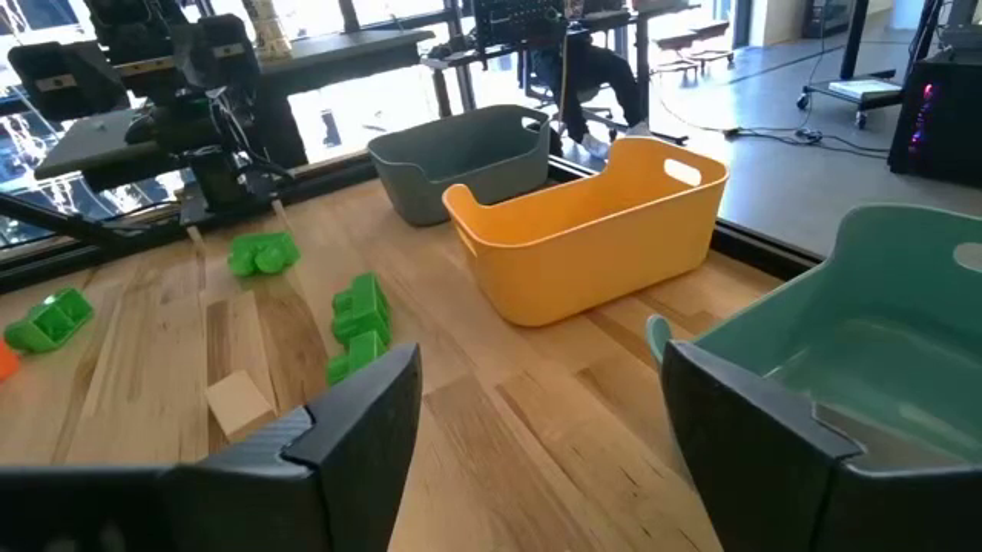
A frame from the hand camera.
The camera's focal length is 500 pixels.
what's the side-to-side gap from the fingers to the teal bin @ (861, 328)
My estimate is 21.7 centimetres to the right.
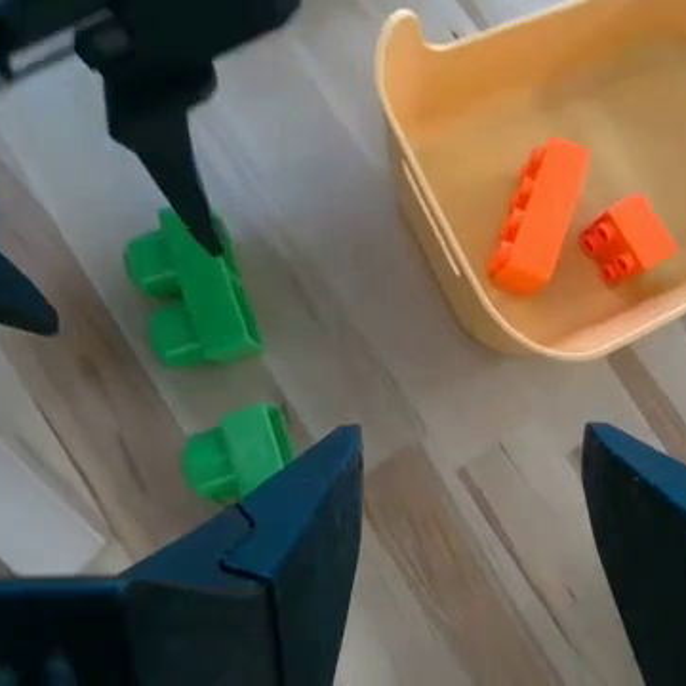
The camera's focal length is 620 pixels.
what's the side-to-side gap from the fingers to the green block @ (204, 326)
My estimate is 9.5 centimetres to the left.
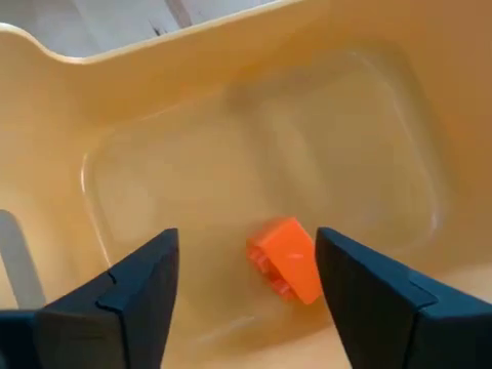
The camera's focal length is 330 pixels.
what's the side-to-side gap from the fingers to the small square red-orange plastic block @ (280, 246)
My estimate is 1.6 centimetres to the right.
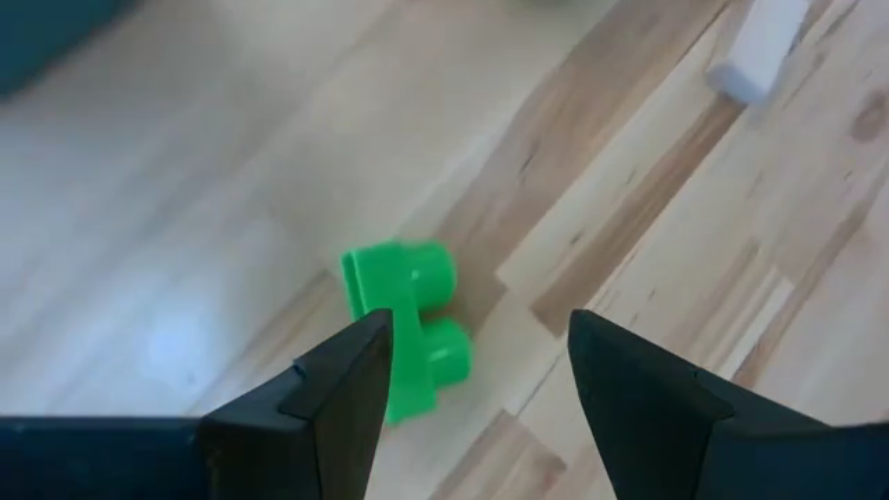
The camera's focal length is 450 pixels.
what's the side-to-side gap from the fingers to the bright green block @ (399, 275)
My estimate is 2.8 centimetres to the left.
